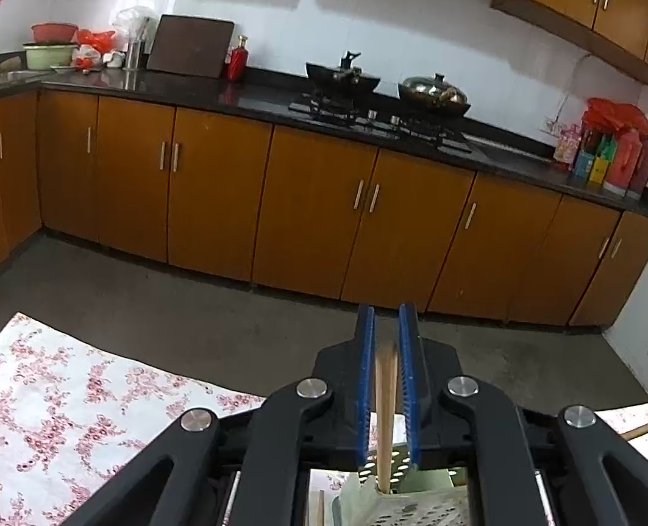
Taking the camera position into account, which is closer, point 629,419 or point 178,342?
point 629,419

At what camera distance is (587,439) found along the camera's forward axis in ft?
0.182

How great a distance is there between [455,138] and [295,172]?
2.418 feet

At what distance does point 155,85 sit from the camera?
4.324 ft

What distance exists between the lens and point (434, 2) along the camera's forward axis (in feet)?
4.648

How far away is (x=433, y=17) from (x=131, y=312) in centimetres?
185.0

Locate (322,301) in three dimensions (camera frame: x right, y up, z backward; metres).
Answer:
(-0.007, -0.168, -1.651)

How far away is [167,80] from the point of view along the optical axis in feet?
4.676

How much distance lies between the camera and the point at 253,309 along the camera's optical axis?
1517 millimetres

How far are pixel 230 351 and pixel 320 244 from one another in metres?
0.532

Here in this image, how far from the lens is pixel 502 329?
166.7 centimetres

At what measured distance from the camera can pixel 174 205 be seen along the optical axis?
139.9 centimetres

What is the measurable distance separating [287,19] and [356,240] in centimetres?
109.7

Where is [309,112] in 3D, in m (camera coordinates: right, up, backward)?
(-0.067, 0.556, -1.328)

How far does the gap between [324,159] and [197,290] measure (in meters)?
0.763

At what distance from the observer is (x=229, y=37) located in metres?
1.516

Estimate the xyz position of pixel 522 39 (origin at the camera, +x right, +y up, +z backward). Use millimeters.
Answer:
(971, 1122, -1453)

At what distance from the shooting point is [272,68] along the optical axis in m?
1.626

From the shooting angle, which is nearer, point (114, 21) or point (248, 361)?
point (248, 361)

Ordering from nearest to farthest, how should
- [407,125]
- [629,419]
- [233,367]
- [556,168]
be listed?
[629,419]
[233,367]
[407,125]
[556,168]

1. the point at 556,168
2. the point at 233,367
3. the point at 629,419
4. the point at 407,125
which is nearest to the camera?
the point at 629,419

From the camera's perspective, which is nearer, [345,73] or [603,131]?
[345,73]

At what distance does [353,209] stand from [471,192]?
44.9cm
